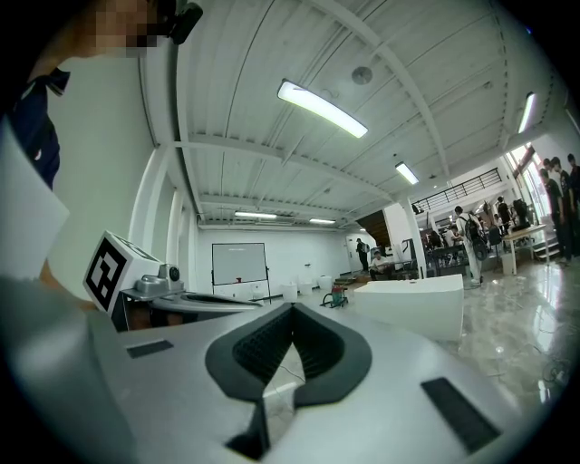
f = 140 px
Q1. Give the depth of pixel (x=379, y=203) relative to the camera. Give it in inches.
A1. I'd say 178.3 inches.

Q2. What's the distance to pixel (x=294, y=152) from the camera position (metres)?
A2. The depth is 2.193 metres.

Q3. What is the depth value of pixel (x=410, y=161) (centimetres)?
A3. Its depth is about 237.6 centimetres.

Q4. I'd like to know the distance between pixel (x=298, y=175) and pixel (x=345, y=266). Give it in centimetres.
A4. About 514.5 centimetres apart.

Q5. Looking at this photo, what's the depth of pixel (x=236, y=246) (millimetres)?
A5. I'd say 3004 millimetres.

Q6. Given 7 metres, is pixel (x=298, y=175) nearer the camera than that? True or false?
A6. True.

